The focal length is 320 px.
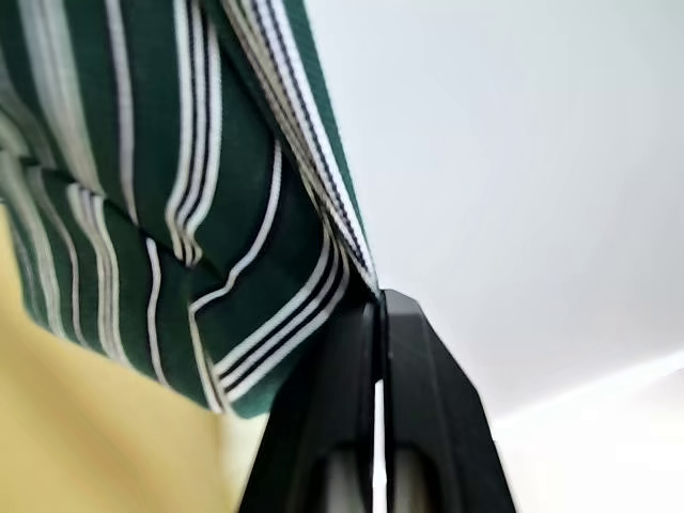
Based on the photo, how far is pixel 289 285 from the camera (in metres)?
0.097

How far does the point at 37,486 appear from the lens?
0.915ft

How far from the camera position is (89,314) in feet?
0.434

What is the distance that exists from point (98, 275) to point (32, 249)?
0.034m

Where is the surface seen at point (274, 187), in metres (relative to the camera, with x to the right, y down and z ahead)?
(-0.021, -0.025, 0.091)

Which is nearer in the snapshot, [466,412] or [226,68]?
[466,412]

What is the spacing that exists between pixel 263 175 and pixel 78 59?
0.066 m

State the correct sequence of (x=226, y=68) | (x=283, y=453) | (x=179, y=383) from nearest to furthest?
(x=283, y=453)
(x=226, y=68)
(x=179, y=383)

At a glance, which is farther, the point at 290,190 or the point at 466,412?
the point at 290,190

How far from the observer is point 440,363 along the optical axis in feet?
0.205

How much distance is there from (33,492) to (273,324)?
0.351 meters

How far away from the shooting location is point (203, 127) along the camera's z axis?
0.090 meters

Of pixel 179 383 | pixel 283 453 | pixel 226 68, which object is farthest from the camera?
pixel 179 383

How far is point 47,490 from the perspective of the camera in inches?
11.26

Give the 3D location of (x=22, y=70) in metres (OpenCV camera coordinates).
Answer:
(-0.099, -0.062, 0.095)

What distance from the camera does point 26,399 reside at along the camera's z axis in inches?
12.00

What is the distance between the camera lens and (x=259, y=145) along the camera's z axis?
88 mm

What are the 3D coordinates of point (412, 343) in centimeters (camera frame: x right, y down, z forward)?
(1.3, 1.4, 6.7)

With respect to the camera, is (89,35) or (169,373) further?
(169,373)

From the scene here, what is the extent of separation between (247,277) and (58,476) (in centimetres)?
36.8

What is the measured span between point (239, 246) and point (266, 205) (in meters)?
0.016

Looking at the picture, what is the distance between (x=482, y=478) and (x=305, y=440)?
1.06 inches

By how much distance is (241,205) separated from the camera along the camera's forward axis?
0.310 feet
